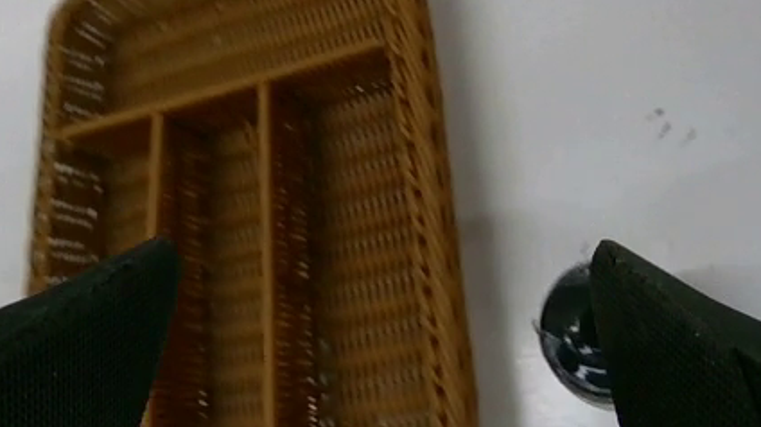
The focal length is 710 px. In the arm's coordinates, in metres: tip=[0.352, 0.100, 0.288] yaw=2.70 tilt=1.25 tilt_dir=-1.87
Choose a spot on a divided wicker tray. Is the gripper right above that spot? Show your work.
Divided wicker tray: at (243, 106)
Going straight down, the gripper lands at: (557, 332)
Offset right in the picture ≈ -0.215 m
Offset up in the picture ≈ 0.165 m
Picture right, in the arm's axes = (cos(yaw), sin(yaw)) = (cos(2.70), sin(2.70)) = (-0.904, 0.427)
Picture up, in the arm's axes = (-sin(yaw), cos(yaw)) = (-0.427, -0.904)
Move = offset right × picture right + offset up × picture up = -0.215 × (-0.904, 0.427) + 0.165 × (-0.427, -0.904) = (0.124, -0.241) m
Goal = tip + move = (0.352, 0.100) + (0.124, -0.241) = (0.476, -0.141) m
Length of the move = √(0.124² + (-0.241)²) = 0.271 m
Lined up (within 0.02 m)? 0.271 ≥ 0.02, so no
